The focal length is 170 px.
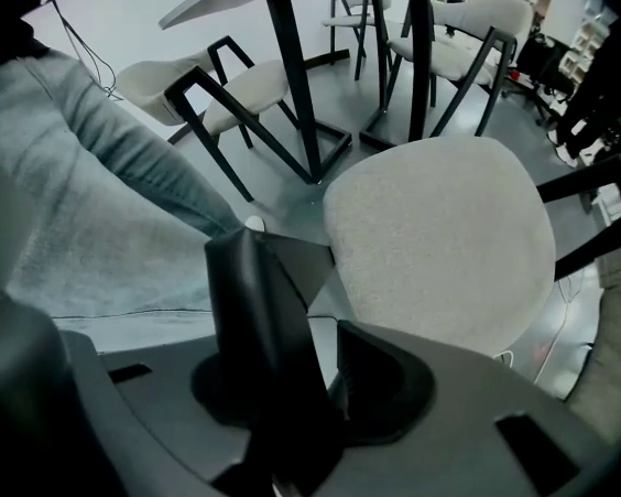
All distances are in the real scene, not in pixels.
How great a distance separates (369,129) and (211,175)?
1.024 meters

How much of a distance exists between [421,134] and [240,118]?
619mm

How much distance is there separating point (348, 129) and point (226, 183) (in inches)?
31.06

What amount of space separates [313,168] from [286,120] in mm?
562

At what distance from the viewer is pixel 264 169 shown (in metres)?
0.865

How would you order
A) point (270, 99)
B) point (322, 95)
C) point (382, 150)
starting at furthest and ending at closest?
1. point (322, 95)
2. point (382, 150)
3. point (270, 99)

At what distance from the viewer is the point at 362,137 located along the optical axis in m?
0.712

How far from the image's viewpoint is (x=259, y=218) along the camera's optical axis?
0.778m

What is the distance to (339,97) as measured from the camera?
33.42 inches

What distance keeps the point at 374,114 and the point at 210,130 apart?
811 millimetres

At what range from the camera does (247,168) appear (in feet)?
2.966

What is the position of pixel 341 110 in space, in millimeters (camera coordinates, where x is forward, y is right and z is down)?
(818, 184, -836)

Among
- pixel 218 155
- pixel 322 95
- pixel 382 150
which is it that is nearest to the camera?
pixel 218 155

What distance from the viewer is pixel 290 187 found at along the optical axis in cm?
79.5

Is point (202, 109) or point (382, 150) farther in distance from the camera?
point (202, 109)

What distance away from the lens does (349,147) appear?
0.753 meters

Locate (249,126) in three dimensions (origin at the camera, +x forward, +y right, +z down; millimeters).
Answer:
(407, -184, -358)

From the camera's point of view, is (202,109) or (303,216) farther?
(202,109)

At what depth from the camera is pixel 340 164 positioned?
74.6 cm

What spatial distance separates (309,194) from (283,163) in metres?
0.266

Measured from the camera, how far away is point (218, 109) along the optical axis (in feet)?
1.327

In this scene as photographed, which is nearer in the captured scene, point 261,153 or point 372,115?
point 372,115

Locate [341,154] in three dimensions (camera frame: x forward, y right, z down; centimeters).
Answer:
(75.5, 15.5, -47.1)
